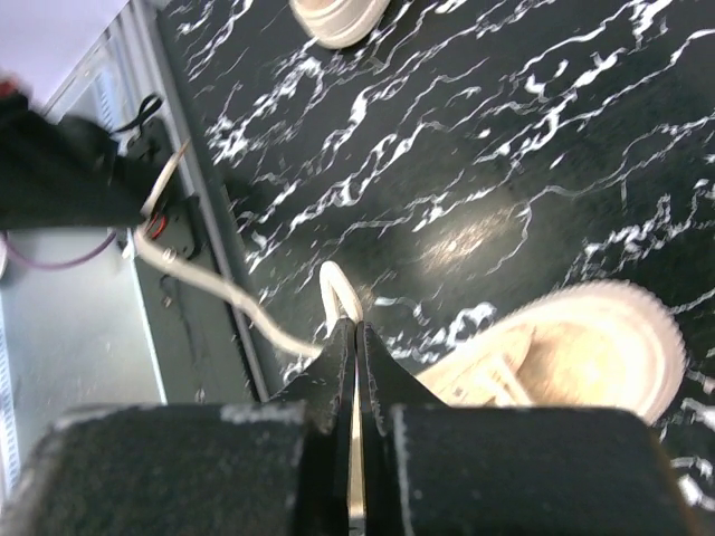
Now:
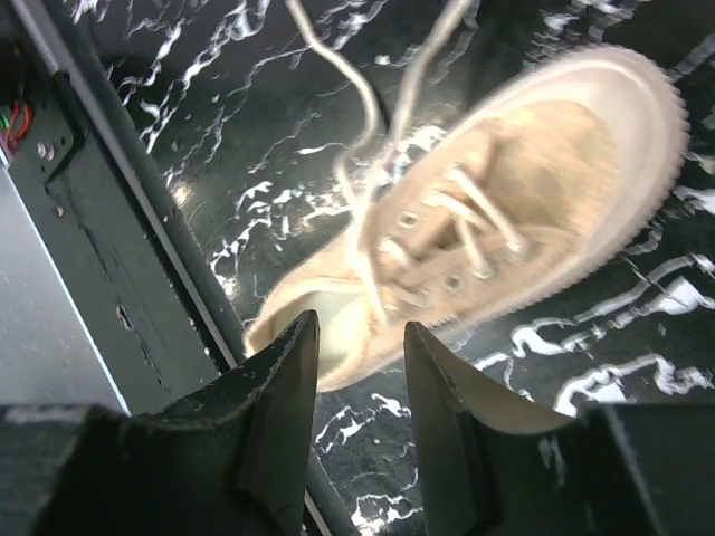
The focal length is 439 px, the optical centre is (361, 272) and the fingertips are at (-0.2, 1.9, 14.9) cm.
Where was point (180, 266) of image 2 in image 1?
[256, 368]
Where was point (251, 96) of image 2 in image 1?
[342, 249]
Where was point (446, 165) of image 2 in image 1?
[491, 352]
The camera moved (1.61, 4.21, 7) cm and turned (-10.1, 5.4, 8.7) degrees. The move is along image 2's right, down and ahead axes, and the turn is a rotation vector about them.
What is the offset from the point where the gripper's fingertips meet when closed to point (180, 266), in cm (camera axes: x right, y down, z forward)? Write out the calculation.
Match in image 1: (256, 368)
Lens distortion: small
With the camera's turn undone = (256, 368) rotated by (10.1, -5.4, -8.7) degrees = (225, 309)
Disparity in x = 225 - 180 = 45 px
Pixels from centre = 225 - 361 = -136 px
Depth = (focal length × move right - pixels from centre × move ahead) / disparity = (439 × 1.61 - (-136) × 7) / 45 = (706.79 - (-952)) / 45 = 1658.79 / 45 = 36.9 cm
Right of the camera = (x - centre x) × depth / focal length = (180 - 361) × 36.9 / 439 = -15.2 cm
Down from the camera = (y - centre y) × depth / focal length = (266 - 272) × 36.9 / 439 = -0.5 cm
From the fingertips = (right, down, depth) - fingertips = (-15.2, -0.5, 36.9) - (-0.2, 1.9, 14.9) = (-15.0, -2.4, 22.0) cm
Between the fingers? no
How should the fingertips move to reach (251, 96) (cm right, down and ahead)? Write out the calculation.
Match in image 1: (342, 249)
Lens distortion: small
With the camera's turn undone = (342, 249) rotated by (10.1, -5.4, -8.7) degrees = (290, 176)
Disparity in y = 176 - 96 = 80 px
Pixels from centre = 176 - 272 = -96 px
Depth = (focal length × move down - pixels from centre × move ahead) / disparity = (439 × 4.21 - (-96) × 7) / 80 = (1848.19 - (-672)) / 80 = 2520.19 / 80 = 31.5 cm
Right of the camera = (x - centre x) × depth / focal length = (251 - 361) × 31.5 / 439 = -7.9 cm
Down from the camera = (y - centre y) × depth / focal length = (96 - 272) × 31.5 / 439 = -12.6 cm
From the fingertips = (right, down, depth) - fingertips = (-7.9, -12.6, 31.5) - (-0.2, 1.9, 14.9) = (-7.7, -14.5, 16.6) cm
Between the fingers? no
